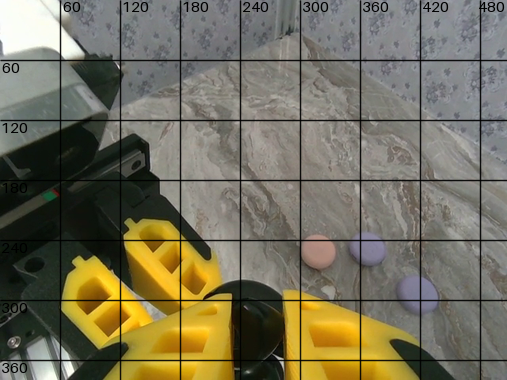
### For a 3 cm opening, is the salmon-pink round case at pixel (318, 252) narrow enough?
no

